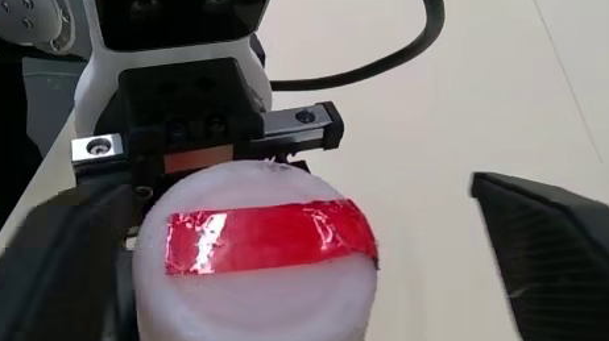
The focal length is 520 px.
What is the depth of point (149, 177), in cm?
13.7
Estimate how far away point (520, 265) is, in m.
0.087
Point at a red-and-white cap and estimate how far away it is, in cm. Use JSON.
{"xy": [255, 261], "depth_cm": 8.7}
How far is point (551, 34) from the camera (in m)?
0.492
